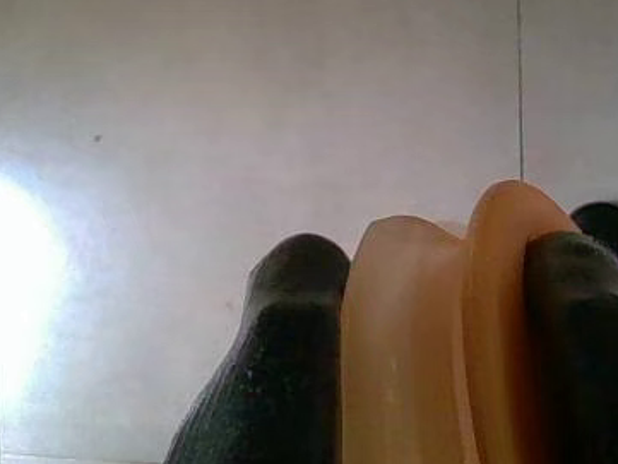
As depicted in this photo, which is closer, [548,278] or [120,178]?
[548,278]

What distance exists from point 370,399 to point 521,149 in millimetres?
575

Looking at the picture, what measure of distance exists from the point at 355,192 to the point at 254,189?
4.00 inches

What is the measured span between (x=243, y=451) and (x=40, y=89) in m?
0.749

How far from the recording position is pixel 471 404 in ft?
0.230

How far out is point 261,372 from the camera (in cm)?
6.7

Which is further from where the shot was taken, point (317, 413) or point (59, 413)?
point (59, 413)

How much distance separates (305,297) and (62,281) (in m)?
0.737

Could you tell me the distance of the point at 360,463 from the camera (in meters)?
0.070

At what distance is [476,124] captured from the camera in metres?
0.618

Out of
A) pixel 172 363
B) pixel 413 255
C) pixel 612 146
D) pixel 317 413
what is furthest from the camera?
pixel 172 363

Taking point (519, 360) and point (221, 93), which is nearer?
point (519, 360)

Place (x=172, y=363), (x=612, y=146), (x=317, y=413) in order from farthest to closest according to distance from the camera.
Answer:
(x=172, y=363)
(x=612, y=146)
(x=317, y=413)

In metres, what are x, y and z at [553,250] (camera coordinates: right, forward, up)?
(0.031, 0.086, -0.002)

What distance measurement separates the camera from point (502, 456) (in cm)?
6.6

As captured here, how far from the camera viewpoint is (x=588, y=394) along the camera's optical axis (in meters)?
0.063

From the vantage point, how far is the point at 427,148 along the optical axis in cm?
63.0

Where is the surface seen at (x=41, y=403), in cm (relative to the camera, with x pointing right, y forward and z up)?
(-29.0, 79.4, -18.7)

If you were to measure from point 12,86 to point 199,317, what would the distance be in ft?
1.011

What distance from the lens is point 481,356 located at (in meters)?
0.073

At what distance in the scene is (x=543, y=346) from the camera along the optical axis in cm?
7.4

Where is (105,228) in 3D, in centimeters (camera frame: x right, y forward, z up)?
(-20.8, 74.3, 0.4)

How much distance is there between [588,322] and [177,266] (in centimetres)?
67.4
